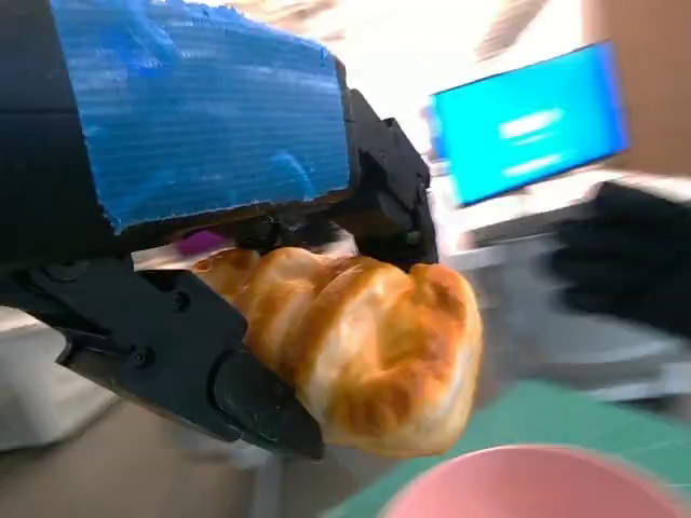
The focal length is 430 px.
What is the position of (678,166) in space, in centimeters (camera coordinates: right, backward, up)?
(224.4, -281.3, 63.9)

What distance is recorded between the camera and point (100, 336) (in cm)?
7.2

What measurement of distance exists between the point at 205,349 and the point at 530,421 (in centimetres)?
51.4

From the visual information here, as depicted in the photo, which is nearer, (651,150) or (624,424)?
(624,424)

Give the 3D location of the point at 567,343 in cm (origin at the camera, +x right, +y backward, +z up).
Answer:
(58.3, -110.0, -21.4)

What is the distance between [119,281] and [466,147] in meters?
1.258

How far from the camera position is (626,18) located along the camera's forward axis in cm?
288.6

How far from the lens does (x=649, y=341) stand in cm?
102.3

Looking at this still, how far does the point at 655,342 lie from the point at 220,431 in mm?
1227

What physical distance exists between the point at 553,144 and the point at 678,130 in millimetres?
2279

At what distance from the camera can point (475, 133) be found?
3.969 ft

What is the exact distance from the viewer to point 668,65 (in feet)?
8.984

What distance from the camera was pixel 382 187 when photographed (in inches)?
5.22

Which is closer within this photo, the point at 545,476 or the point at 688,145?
the point at 545,476

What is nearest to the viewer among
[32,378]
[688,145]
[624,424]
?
[624,424]

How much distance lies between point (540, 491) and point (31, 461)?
259.9 cm

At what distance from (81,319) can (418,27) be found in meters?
4.938

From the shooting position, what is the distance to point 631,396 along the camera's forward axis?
1.115m

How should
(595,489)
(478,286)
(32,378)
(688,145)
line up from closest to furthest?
(595,489), (478,286), (32,378), (688,145)

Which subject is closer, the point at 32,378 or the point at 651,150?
the point at 32,378

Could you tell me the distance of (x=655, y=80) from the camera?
281.7 centimetres

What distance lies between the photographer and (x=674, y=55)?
269.5 centimetres

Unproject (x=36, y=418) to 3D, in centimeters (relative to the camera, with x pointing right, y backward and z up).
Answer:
(-161.9, -220.1, -82.2)
